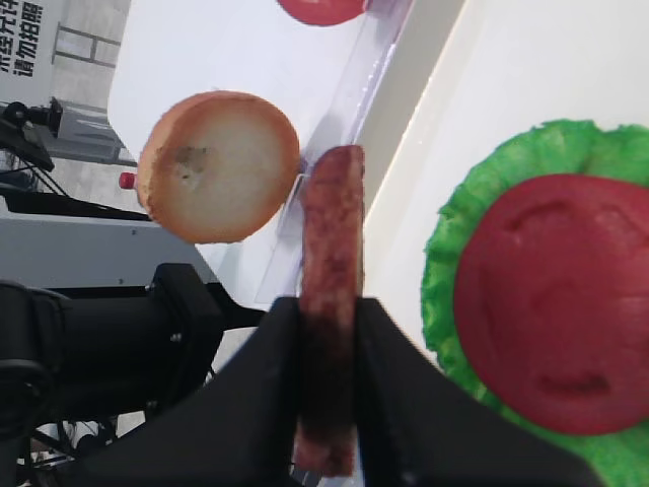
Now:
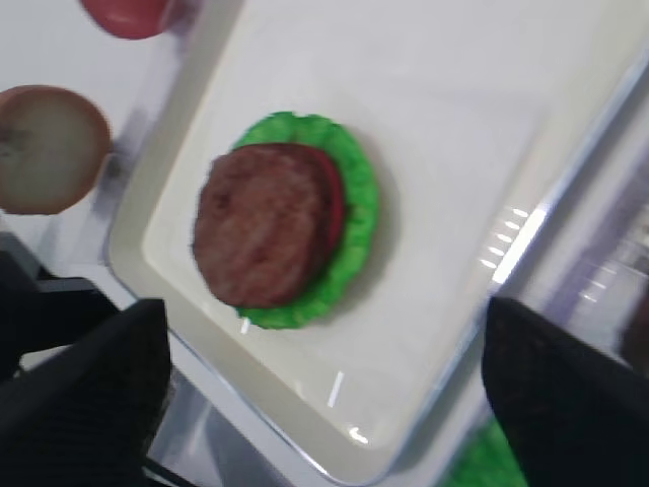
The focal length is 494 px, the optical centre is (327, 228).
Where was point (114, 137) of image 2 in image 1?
[301, 149]
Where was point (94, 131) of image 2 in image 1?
[281, 144]
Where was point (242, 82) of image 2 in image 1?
[481, 74]
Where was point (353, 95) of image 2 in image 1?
out of view
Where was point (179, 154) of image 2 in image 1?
[382, 174]
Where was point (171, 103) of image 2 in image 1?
[379, 109]
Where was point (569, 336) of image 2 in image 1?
on the gripper
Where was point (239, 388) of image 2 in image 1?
out of view
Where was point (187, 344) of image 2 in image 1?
hidden
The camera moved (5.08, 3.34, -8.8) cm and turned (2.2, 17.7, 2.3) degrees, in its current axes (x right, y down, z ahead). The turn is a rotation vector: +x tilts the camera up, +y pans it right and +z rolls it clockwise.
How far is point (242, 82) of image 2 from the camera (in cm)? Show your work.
Same point in image 1: (481, 74)
Lens distortion: small
Corrected for the turn = (481, 74) rotated by (-2.2, -17.7, -2.3) degrees = (317, 98)
Disparity in x = 317 − 242 = 75 px
Pixels from centre = 317 − 327 = -10 px
Depth = (focal length × move right − pixels from centre × move ahead) ÷ disparity = (494 × 5.08 − (-10) × (-8.8)) ÷ 75 = (2509.52 − 88) ÷ 75 = 2421.52 ÷ 75 = 32.3 cm
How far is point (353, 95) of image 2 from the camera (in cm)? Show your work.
Same point in image 1: out of view, so can't triangulate
Depth ≈ 28.5 cm
